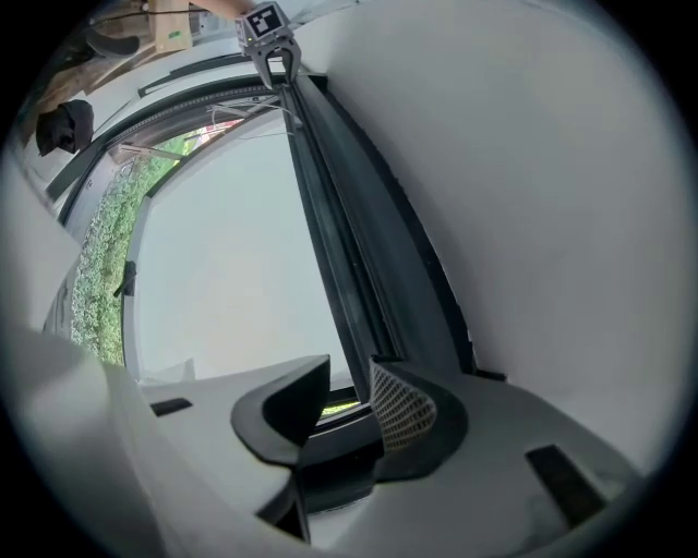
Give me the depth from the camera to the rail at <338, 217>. 7.0 inches.
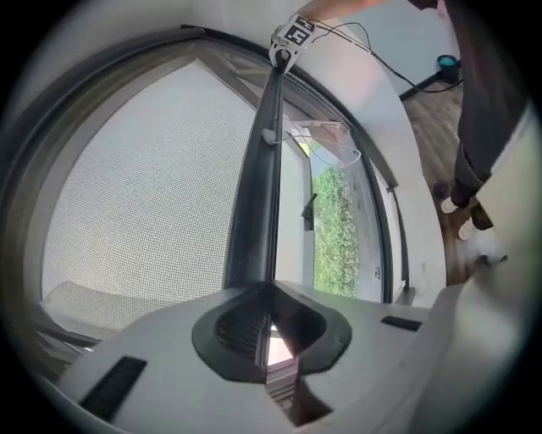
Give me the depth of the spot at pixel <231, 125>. 14.4 inches.
